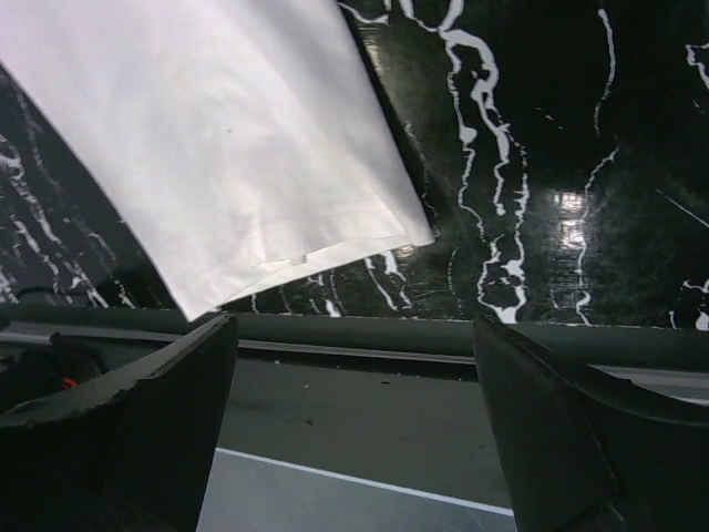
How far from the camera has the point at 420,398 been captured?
282 mm

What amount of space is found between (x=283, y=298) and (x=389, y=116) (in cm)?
13.9

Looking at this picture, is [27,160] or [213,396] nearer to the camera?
[213,396]

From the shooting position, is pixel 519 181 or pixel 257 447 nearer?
pixel 519 181

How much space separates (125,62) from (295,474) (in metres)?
0.345

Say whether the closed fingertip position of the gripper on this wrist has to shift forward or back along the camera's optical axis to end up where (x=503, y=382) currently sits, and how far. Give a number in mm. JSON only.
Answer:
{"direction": "back", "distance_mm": 27}

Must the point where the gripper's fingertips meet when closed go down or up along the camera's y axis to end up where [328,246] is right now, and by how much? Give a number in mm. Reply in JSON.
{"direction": "up", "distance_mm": 32}

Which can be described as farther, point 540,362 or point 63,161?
point 63,161

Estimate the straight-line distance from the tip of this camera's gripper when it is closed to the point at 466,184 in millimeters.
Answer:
94

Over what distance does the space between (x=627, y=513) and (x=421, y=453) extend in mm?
257

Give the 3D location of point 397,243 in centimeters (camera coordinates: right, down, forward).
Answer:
(2.0, -1.4, 22.3)

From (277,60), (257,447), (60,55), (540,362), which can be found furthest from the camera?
(257,447)

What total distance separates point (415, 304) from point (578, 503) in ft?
0.552

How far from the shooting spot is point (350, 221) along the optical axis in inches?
8.80

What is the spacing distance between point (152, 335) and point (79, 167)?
0.486 feet

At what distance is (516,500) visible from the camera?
0.113 metres

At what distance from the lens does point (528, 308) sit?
0.727 ft

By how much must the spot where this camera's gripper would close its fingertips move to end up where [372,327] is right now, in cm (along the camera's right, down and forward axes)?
(1.0, 1.6, 12.1)

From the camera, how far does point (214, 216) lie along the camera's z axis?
0.859 ft

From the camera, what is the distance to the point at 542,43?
0.162 meters

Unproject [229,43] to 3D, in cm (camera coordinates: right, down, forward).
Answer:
(-5.8, -10.3, 19.5)

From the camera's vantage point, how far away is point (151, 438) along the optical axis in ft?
0.292

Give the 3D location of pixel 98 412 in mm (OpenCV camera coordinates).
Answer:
(-44, 24, 72)

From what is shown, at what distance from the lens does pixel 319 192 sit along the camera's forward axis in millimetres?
222

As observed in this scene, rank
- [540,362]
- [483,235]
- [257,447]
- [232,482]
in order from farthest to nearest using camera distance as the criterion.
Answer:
[232,482] → [257,447] → [483,235] → [540,362]

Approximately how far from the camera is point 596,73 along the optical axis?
160 mm

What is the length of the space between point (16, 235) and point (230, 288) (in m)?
0.233
